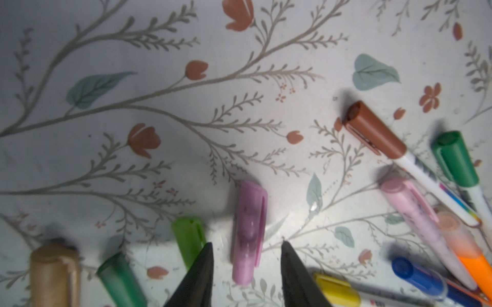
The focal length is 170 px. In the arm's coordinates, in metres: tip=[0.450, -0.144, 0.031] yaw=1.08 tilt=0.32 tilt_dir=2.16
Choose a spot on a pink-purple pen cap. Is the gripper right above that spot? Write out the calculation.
Pink-purple pen cap: pixel (248, 231)
Going straight down, the gripper lands at: (244, 249)
Error right in the picture: about 0.002 m
Error up in the picture: about 0.010 m
Picture right, in the arm's axes = (cos(yaw), sin(yaw)) = (cos(1.08), sin(1.08)) = (0.471, 0.882)
Picture up, in the arm's axes = (-sin(yaw), cos(yaw)) = (-0.882, 0.471)
Move = error right * picture right + error up * picture up = 0.002 * (0.471, 0.882) + 0.010 * (-0.882, 0.471) = (-0.008, 0.006) m
Goal = tip + move = (0.450, -0.144) + (-0.008, 0.006) = (0.442, -0.138) m
Distance to move = sqrt((-0.008)^2 + 0.006^2) = 0.010 m
Lined up (within 0.02 m)? 0.010 < 0.02, so yes
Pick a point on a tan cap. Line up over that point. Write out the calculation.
Tan cap: pixel (54, 274)
Going straight down, the gripper lands at: (244, 249)
Error right in the picture: about -0.093 m
Error up in the picture: about -0.002 m
Picture right, in the arm's axes = (cos(yaw), sin(yaw)) = (cos(1.08), sin(1.08)) = (0.471, 0.882)
Picture up, in the arm's axes = (-sin(yaw), cos(yaw)) = (-0.882, 0.471)
Move = error right * picture right + error up * picture up = -0.093 * (0.471, 0.882) + (-0.002) * (-0.882, 0.471) = (-0.042, -0.083) m
Goal = tip + move = (0.450, -0.144) + (-0.042, -0.083) = (0.408, -0.227) m
Distance to move = sqrt((-0.042)^2 + (-0.083)^2) = 0.093 m
Lined up before moving (within 0.02 m)? 0.093 >= 0.02, so no
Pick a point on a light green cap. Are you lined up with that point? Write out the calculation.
Light green cap: pixel (189, 239)
Going straight down, the gripper lands at: (244, 249)
Error right in the picture: about -0.029 m
Error up in the picture: about 0.008 m
Picture right, in the arm's axes = (cos(yaw), sin(yaw)) = (cos(1.08), sin(1.08)) = (0.471, 0.882)
Picture up, in the arm's axes = (-sin(yaw), cos(yaw)) = (-0.882, 0.471)
Move = error right * picture right + error up * picture up = -0.029 * (0.471, 0.882) + 0.008 * (-0.882, 0.471) = (-0.021, -0.022) m
Goal = tip + move = (0.450, -0.144) + (-0.021, -0.022) = (0.429, -0.166) m
Distance to move = sqrt((-0.021)^2 + (-0.022)^2) = 0.030 m
Lined up (within 0.02 m)? 0.030 >= 0.02, so no
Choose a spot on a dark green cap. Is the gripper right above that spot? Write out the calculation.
Dark green cap: pixel (121, 279)
Going straight down, the gripper lands at: (244, 249)
Error right in the picture: about -0.065 m
Error up in the picture: about -0.011 m
Picture right, in the arm's axes = (cos(yaw), sin(yaw)) = (cos(1.08), sin(1.08)) = (0.471, 0.882)
Picture up, in the arm's axes = (-sin(yaw), cos(yaw)) = (-0.882, 0.471)
Move = error right * picture right + error up * picture up = -0.065 * (0.471, 0.882) + (-0.011) * (-0.882, 0.471) = (-0.021, -0.063) m
Goal = tip + move = (0.450, -0.144) + (-0.021, -0.063) = (0.429, -0.207) m
Distance to move = sqrt((-0.021)^2 + (-0.063)^2) = 0.066 m
Lined up (within 0.02 m)? 0.066 >= 0.02, so no
